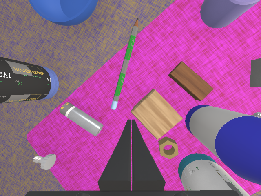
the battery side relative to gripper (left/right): left
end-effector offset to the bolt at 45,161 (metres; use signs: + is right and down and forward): [-0.14, 0.11, 0.04]
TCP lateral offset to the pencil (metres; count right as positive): -0.01
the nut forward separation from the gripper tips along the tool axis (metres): 0.04
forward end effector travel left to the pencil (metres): 0.10
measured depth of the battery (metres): 0.16
